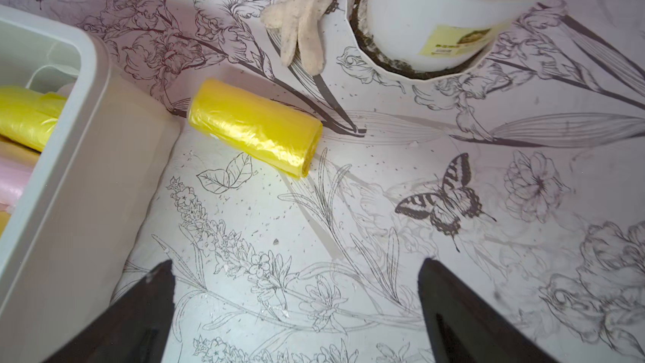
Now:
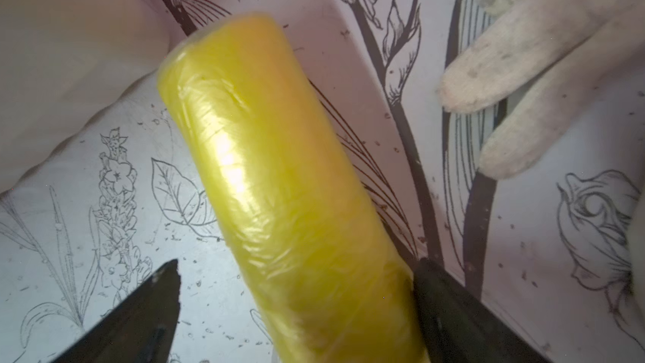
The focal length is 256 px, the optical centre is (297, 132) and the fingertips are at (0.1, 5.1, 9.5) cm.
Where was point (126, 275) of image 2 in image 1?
[215, 238]
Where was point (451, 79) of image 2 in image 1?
[283, 58]
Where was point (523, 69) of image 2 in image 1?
[293, 40]
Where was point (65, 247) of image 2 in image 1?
[175, 256]
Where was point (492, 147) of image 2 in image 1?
[304, 65]
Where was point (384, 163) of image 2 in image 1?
[284, 99]
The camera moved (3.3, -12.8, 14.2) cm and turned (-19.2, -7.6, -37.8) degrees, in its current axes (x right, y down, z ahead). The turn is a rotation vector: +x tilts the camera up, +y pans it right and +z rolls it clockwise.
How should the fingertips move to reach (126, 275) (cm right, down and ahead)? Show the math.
Same point in image 1: (215, 238)
Lens distortion: small
Corrected for the turn = (215, 238) rotated by (19.2, 7.6, 37.8) degrees = (235, 95)
Shift in y = 95 − 275 = -180 px
Pixels from centre = 95 − 132 = -37 px
Depth = (focal length × move down − pixels from centre × move ahead) / shift = (256 × (-12.8) − (-37) × 14.2) / (-180) = (-3276.8 − (-525.4)) / (-180) = -2751.4 / (-180) = 15.3 cm
Right of the camera ≈ -10.2 cm
Down from the camera ≈ 8.0 cm
From the fingertips = (right, down, depth) − fingertips = (-10.2, 8.0, 15.3) − (0.1, 5.1, 9.5) = (-10.3, 2.9, 5.8) cm
Would the fingertips close on that exact spot? no
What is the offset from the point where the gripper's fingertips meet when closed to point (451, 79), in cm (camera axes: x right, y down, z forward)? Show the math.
Same point in image 1: (283, 58)
Lens distortion: small
Corrected for the turn = (283, 58) rotated by (19.2, 7.6, 37.8) degrees = (404, -24)
Shift in y = -24 − 79 = -103 px
Pixels from centre = -24 − 132 = -156 px
Depth = (focal length × move down − pixels from centre × move ahead) / shift = (256 × (-12.8) − (-156) × 14.2) / (-103) = (-3276.8 − (-2215.2)) / (-103) = -1061.6 / (-103) = 10.3 cm
Right of the camera = (x − centre x) × depth / focal length = (451 − 297) × 10.3 / 256 = 6.2 cm
Down from the camera = (y − centre y) × depth / focal length = (79 − 132) × 10.3 / 256 = -2.1 cm
From the fingertips = (right, down, depth) − fingertips = (6.2, -2.1, 10.3) − (0.1, 5.1, 9.5) = (6.1, -7.2, 0.8) cm
Would the fingertips close on that exact spot? no
